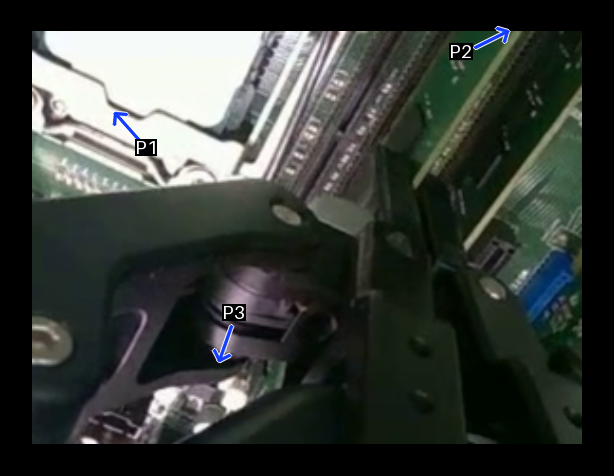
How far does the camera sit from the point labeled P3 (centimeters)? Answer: Around 10.7 cm.
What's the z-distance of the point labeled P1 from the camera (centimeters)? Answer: Around 17.7 cm.
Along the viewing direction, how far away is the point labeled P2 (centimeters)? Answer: It's about 14.6 cm away.
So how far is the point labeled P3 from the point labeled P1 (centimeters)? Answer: roughly 9.0 cm
